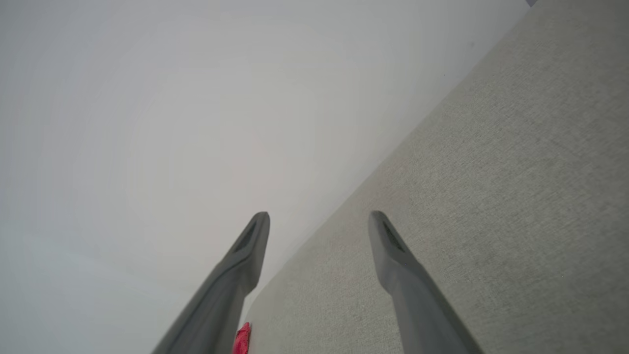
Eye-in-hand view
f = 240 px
Of the surface at (87, 94) and the surface at (548, 82), which lies nearer to the camera?
A) the surface at (548, 82) B) the surface at (87, 94)
A) the surface at (548, 82)
Of the surface at (152, 215) and the surface at (546, 297), which lies nearer to the camera?
A) the surface at (546, 297) B) the surface at (152, 215)
A) the surface at (546, 297)
Of the surface at (205, 31) and the surface at (335, 331), which lies nearer to the camera?
A) the surface at (335, 331) B) the surface at (205, 31)
A) the surface at (335, 331)
How much distance lies between the surface at (152, 215) and the surface at (548, 82), point to point?
A) 11 centimetres B) 86 centimetres C) 22 centimetres D) 44 centimetres
B) 86 centimetres
distance camera the surface at (97, 59)
A) 49 centimetres B) 450 centimetres C) 102 centimetres D) 214 centimetres
A) 49 centimetres
How far is the surface at (205, 31) from the surface at (546, 297)?
A) 38 centimetres B) 87 centimetres C) 132 centimetres D) 58 centimetres
D) 58 centimetres
Let me check the distance from the surface at (87, 94) to the surface at (335, 331).
A) 33 centimetres B) 69 centimetres
B) 69 centimetres
